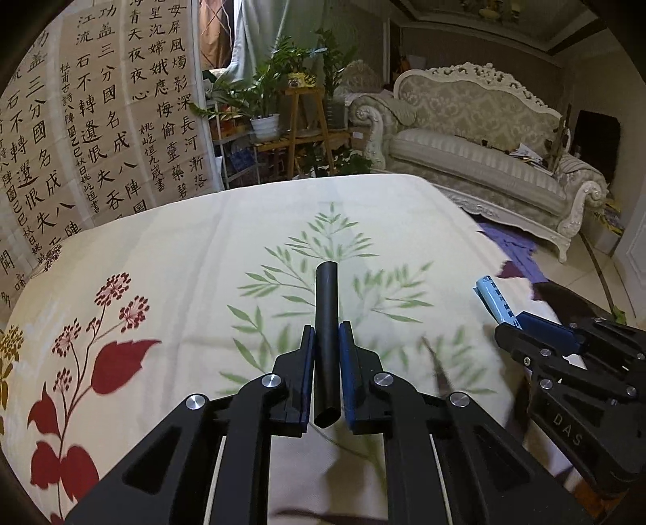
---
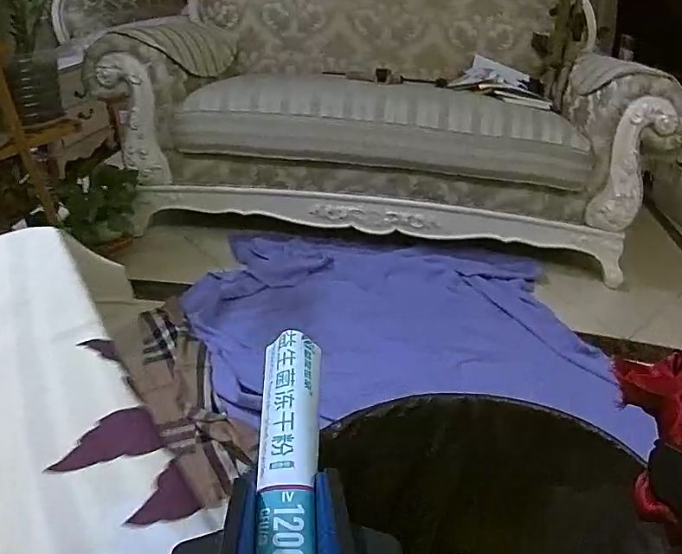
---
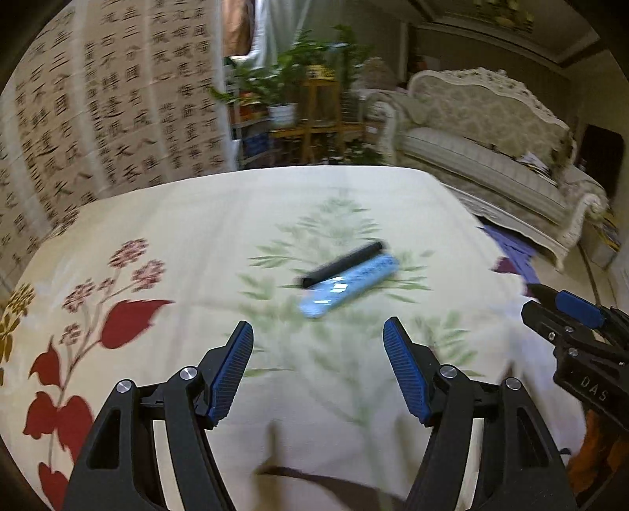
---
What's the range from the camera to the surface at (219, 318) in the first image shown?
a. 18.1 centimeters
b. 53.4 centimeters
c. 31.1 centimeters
a. 18.1 centimeters
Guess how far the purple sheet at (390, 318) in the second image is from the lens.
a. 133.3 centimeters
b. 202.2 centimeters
a. 133.3 centimeters
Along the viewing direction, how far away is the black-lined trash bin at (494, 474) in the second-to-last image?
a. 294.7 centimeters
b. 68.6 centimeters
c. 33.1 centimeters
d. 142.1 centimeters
c. 33.1 centimeters
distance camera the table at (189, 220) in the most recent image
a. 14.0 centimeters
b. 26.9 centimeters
b. 26.9 centimeters
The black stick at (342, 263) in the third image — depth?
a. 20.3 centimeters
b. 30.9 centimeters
a. 20.3 centimeters
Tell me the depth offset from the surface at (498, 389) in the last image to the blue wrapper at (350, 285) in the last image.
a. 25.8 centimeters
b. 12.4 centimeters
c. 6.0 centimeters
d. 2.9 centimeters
b. 12.4 centimeters
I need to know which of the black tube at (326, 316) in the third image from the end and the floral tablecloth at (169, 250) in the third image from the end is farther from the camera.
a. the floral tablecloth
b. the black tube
a. the floral tablecloth
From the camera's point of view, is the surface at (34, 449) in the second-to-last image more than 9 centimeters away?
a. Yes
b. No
a. Yes
